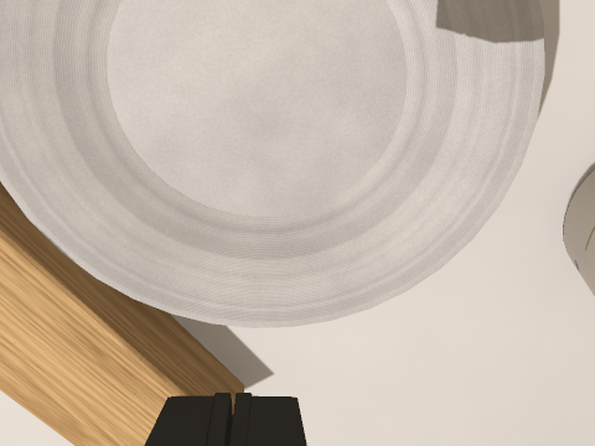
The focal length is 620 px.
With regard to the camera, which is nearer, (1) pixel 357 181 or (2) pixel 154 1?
(2) pixel 154 1

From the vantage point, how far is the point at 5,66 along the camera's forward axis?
0.188 m

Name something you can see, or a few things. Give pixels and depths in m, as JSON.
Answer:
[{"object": "block", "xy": [36, 304], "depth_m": 0.217}, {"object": "plate", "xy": [254, 140], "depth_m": 0.215}]

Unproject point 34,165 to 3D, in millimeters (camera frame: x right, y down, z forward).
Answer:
(-87, -19, 205)

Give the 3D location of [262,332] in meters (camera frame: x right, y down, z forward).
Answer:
(-0.015, 0.047, 0.265)

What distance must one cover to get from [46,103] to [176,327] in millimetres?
105

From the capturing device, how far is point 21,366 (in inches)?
9.14

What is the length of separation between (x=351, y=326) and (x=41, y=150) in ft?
0.458

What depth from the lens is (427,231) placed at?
216 mm

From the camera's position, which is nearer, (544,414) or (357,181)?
(357,181)

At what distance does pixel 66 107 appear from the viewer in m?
0.203

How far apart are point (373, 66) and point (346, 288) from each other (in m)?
0.080

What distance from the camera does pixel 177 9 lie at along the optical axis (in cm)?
19.2

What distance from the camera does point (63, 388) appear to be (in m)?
0.238

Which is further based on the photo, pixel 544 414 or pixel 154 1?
pixel 544 414

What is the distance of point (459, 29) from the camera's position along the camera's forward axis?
7.32 inches

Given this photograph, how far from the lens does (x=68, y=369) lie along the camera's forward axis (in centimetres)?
23.3

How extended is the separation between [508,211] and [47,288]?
0.169 m
